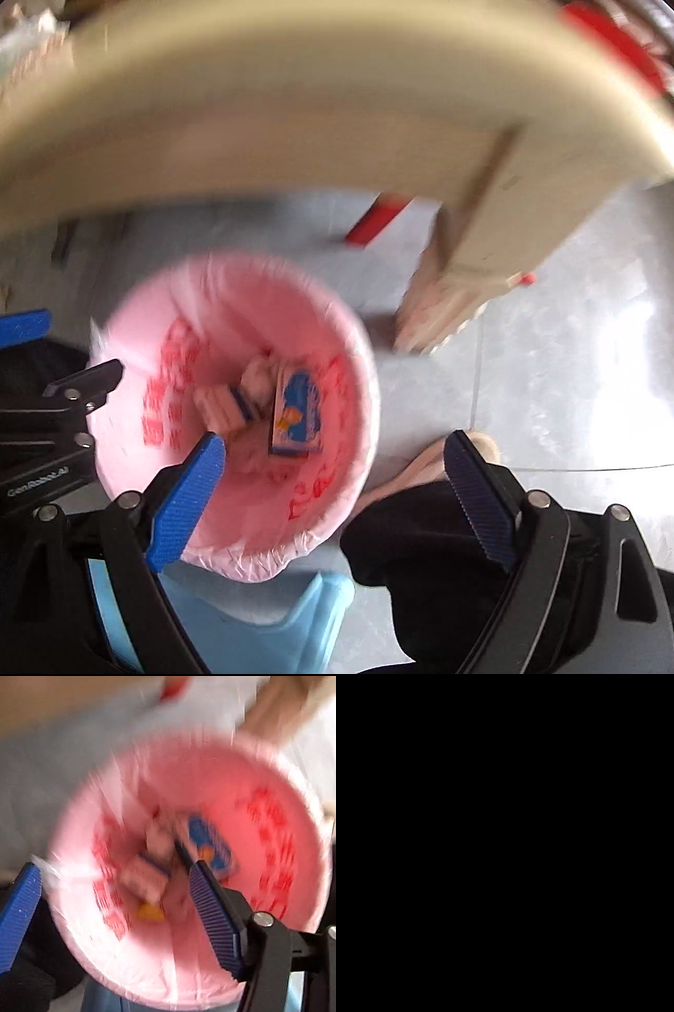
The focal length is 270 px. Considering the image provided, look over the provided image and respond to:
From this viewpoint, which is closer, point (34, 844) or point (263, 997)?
point (263, 997)

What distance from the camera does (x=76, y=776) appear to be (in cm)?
50.0

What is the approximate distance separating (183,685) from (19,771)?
15.36 inches

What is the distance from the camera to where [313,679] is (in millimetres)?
215

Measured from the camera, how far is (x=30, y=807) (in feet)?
1.627

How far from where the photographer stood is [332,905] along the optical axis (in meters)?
0.329

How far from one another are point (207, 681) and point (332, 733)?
0.321 meters

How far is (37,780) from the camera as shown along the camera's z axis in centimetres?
49.7

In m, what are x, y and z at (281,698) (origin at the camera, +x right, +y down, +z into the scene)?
(0.151, -0.171, 0.286)

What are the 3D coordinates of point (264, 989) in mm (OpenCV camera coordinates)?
(25, 36, 58)

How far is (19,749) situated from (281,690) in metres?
0.514

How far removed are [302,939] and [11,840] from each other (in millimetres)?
550

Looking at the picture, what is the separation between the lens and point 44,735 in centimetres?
49.8

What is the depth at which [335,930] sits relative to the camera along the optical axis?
0.251ft

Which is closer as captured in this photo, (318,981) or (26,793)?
(318,981)

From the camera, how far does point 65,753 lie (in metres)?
0.499

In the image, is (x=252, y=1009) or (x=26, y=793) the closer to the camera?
(x=252, y=1009)

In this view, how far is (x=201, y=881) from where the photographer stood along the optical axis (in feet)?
0.371

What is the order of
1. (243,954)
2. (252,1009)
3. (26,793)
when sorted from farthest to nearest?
(26,793) > (243,954) > (252,1009)

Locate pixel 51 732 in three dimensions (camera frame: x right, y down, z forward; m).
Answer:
(-0.241, -0.231, 0.498)

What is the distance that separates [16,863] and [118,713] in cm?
37.7

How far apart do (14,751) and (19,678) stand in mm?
503

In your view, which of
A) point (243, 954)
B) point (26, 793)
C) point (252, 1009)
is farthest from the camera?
point (26, 793)
